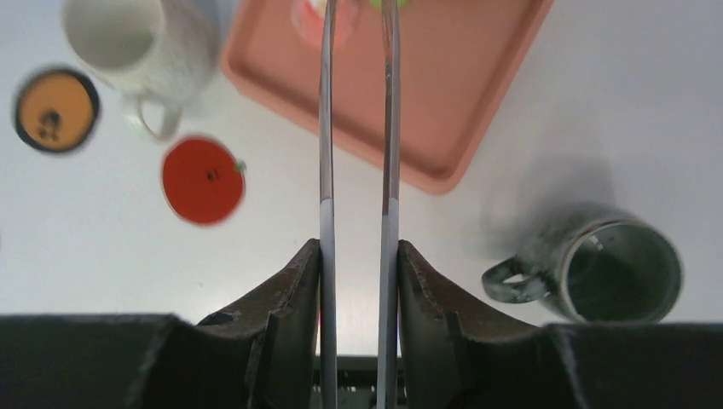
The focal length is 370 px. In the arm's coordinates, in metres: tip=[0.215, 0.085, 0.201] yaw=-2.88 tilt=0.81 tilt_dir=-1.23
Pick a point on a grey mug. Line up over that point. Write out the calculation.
Grey mug: pixel (622, 271)
Where the gripper would land: (378, 205)
Gap right in the image ≈ 0.204 m
Gap up in the image ≈ -0.049 m
Image right, in the arm's axes = (cos(yaw), sin(yaw)) = (cos(-2.88), sin(-2.88)) = (-0.966, -0.259)
Image up, in the arm's axes = (-sin(yaw), cos(yaw)) = (0.259, -0.966)
Move = gap right × image right + gap up × image up = 0.204 × (-0.966, -0.259) + (-0.049) × (0.259, -0.966) = (-0.210, -0.006) m
New position = tip + move = (0.215, 0.085) + (-0.210, -0.006) = (0.005, 0.079) m
Distance to move = √((-0.210)² + (-0.006)²) = 0.210 m
Lined up before moving (within 0.02 m)? 0.210 ≥ 0.02, so no
